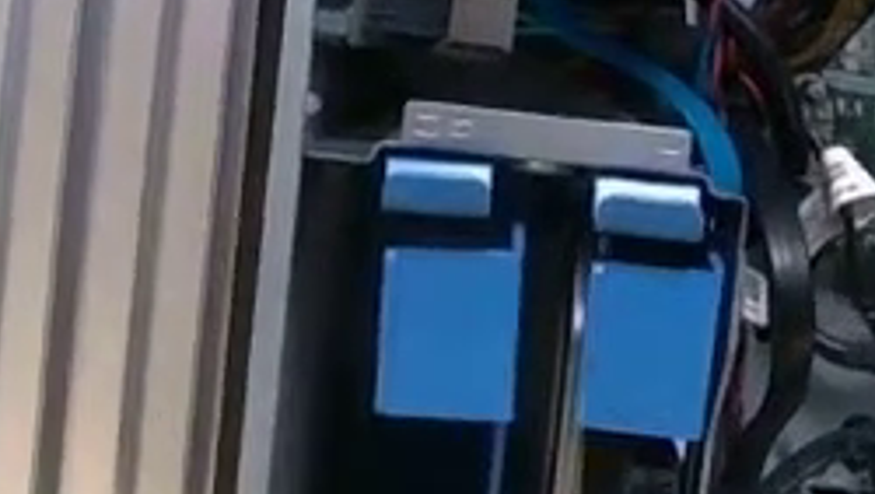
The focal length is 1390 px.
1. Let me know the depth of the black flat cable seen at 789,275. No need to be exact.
10 inches from the camera.
